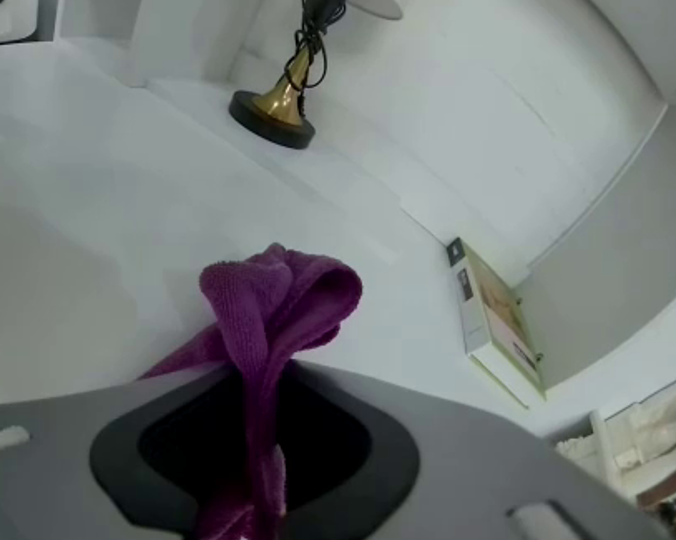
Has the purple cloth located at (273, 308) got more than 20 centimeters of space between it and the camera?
no
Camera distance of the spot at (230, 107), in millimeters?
268 millimeters
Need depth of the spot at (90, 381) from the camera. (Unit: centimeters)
7.4 centimeters
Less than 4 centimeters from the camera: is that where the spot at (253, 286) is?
no
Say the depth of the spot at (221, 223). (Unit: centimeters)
17.5 centimeters
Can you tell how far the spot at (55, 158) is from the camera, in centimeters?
10.1 centimeters
